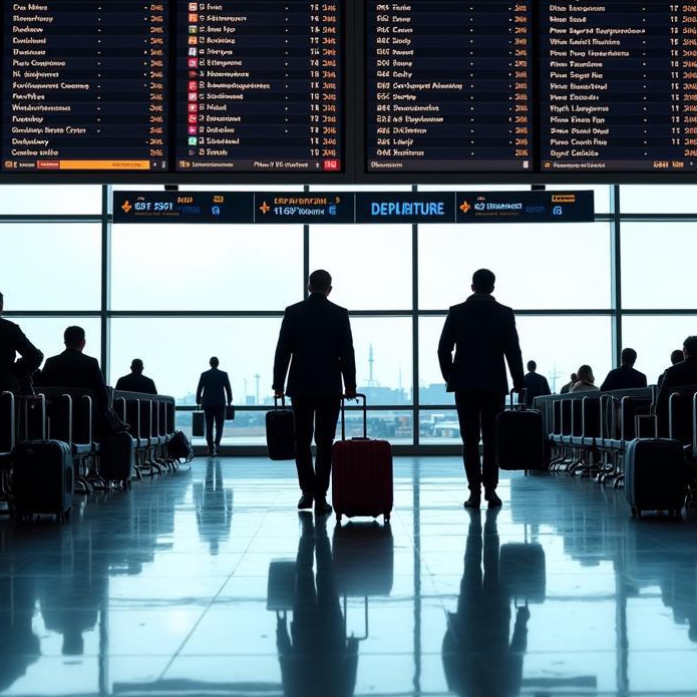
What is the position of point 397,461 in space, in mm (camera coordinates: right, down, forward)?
(644, 1479, 15528)

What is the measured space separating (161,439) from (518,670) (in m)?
10.2

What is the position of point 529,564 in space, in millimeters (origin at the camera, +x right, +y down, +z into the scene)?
(768, 915, 5056)

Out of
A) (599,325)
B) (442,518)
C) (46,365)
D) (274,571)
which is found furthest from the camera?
(599,325)

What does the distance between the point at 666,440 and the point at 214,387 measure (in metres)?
9.91

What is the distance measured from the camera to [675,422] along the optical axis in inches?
331

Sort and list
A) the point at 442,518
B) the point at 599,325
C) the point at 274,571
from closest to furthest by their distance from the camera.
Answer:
1. the point at 274,571
2. the point at 442,518
3. the point at 599,325

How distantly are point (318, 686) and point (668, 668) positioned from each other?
0.89m

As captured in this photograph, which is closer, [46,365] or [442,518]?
[442,518]

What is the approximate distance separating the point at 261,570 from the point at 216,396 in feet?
38.2

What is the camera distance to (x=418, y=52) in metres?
7.49

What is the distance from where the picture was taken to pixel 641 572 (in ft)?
15.8

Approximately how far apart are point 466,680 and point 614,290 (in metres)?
14.3

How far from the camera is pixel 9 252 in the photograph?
16.5 meters

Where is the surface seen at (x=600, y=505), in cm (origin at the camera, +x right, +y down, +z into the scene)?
(179, 111, 841)

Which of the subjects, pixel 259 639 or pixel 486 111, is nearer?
pixel 259 639

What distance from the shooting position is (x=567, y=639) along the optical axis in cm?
339

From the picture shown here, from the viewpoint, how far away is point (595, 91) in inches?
296

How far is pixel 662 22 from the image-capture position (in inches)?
297

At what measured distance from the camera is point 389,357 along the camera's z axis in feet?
56.0

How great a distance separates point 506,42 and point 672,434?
9.82ft

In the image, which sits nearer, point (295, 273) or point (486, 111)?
point (486, 111)

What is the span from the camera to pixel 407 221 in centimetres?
1027
